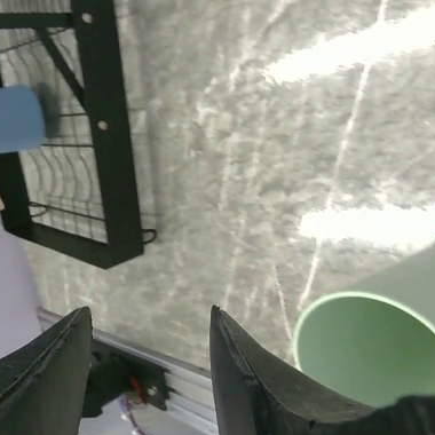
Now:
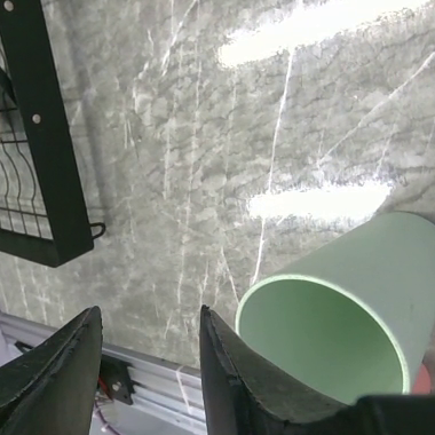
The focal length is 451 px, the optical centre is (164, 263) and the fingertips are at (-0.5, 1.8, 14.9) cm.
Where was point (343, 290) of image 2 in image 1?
[409, 309]
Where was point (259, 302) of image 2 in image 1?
[320, 319]
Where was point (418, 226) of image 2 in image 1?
out of view
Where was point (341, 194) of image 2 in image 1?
[403, 217]
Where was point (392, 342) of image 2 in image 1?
out of view
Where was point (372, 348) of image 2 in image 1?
out of view
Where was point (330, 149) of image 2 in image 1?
[395, 172]
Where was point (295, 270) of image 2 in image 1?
[357, 288]
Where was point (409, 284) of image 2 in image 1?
out of view
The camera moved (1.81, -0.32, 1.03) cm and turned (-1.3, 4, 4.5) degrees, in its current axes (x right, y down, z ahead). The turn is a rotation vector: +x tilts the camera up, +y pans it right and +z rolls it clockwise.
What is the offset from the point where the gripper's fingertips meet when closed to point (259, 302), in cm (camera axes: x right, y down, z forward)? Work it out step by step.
Same point in image 1: (320, 319)
Lens distortion: small
Without the rotation = (320, 319) rotated by (1.3, -4, -4.5) degrees = (289, 297)
Disparity in x = 289 - 259 = 30 px
Pixels from centre = 289 - 164 = 125 px
Depth = (focal length · move right - pixels from centre · move ahead) / disparity = (451 · 1.81 - 125 · 1.03) / 30 = (816.31 - 128.75) / 30 = 687.56 / 30 = 22.9 cm
Right of the camera = (x - centre x) · depth / focal length = (259 - 164) · 22.9 / 451 = 4.8 cm
Down from the camera = (y - centre y) · depth / focal length = (302 - 263) · 22.9 / 451 = 2.0 cm
Offset = (right, down, depth) - fingertips = (4.8, 2.0, 22.9) - (-0.5, 1.8, 14.9) = (5.3, 0.2, 8.0) cm
Is that point where the fingertips would close? no
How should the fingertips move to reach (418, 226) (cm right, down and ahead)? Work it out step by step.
Same point in image 1: out of view, so can't triangulate
Estimated depth ≈ 26.4 cm
Right of the camera = (x - centre x) · depth / focal length = (418 - 164) · 26.4 / 451 = 14.9 cm
Down from the camera = (y - centre y) · depth / focal length = (226 - 263) · 26.4 / 451 = -2.2 cm
Offset = (right, down, depth) - fingertips = (14.9, -2.2, 26.4) - (-0.5, 1.8, 14.9) = (15.4, -4.0, 11.5) cm
Is that point where the fingertips would close? no
